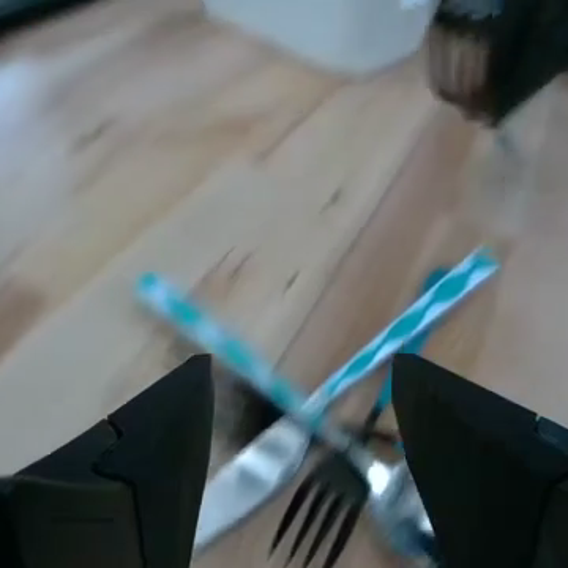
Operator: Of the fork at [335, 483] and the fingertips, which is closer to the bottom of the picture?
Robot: the fork at [335, 483]
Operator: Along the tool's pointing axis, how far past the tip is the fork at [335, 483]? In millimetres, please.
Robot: 54 millimeters
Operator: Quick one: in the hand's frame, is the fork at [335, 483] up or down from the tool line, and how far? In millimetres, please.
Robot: down by 75 millimeters
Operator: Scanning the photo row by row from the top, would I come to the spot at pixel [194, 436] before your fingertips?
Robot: no
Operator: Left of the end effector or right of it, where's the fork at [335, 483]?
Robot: right
